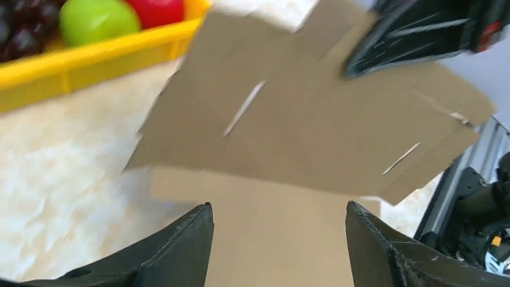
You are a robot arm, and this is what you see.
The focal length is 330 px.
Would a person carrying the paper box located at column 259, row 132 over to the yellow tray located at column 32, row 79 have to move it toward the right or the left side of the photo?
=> left
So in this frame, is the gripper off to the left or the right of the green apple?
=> right
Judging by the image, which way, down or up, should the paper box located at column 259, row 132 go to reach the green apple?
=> up
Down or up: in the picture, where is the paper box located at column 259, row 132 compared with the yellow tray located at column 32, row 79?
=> down
